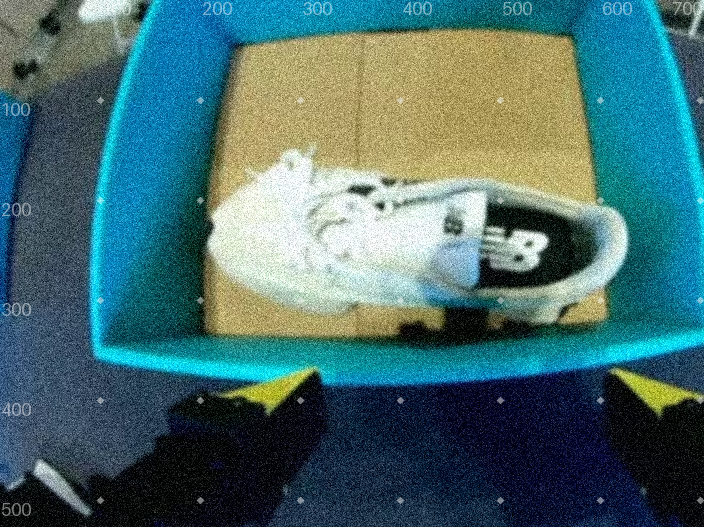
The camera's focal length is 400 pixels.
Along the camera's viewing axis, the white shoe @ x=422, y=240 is 21.0 cm out.
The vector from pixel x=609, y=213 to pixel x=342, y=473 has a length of 29.4 cm.
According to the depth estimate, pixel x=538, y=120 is 30.3 cm from the camera.
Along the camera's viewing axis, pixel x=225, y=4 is 29.4 cm out.
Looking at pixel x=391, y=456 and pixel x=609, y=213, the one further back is pixel x=391, y=456.
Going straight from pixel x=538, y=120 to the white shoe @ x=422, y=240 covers 19.2 cm.
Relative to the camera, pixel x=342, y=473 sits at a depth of 31.4 cm.
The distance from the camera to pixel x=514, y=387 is 29.3 cm.
